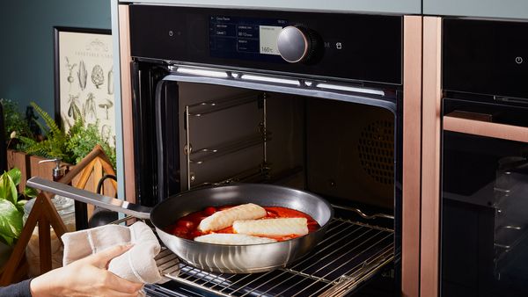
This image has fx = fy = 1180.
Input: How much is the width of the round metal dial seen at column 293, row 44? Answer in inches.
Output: 2.1 inches.
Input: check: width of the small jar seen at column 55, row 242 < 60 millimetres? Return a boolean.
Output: False
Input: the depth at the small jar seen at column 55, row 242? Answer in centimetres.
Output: 253.5 centimetres.
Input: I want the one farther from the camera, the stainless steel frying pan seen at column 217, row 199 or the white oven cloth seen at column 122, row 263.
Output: The stainless steel frying pan.
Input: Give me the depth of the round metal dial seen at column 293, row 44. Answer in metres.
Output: 1.708 metres.
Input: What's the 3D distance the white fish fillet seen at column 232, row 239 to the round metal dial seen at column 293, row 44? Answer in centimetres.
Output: 30.4 centimetres.
